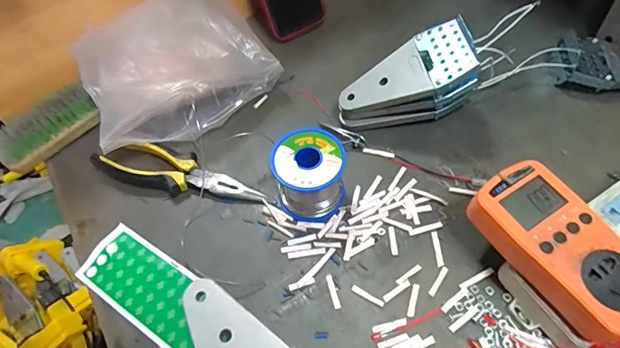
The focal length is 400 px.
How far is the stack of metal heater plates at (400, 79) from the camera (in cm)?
41.3
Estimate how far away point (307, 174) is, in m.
0.35
